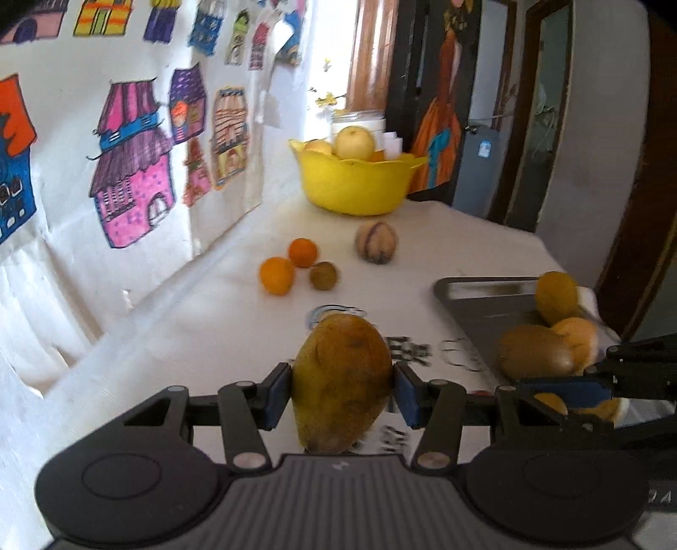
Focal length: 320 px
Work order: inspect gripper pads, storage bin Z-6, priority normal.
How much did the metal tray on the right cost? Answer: The photo can't tell me what the tray cost.
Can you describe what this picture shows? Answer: A black gripper holds a yellow-brown fruit over a white-covered table with other fruit, a tray and a bowl, beside a wall hung with colorful drawings of houses.
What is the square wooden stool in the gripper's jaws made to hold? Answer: It's not a stool; the jaws hold a rounded fruit.
what is distance between the yellow bowl at pixel [355, 185] and the yellow-brown mango at pixel [342, 381] Answer: ~334 millimetres.
Distance of the striped pale fruit at pixel [376, 242] from camera < 730 millimetres? Answer: Yes.
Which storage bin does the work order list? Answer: Bin Z-6
how far apart the striped pale fruit at pixel [376, 242] and point [350, 24] Answer: ~441 millimetres.
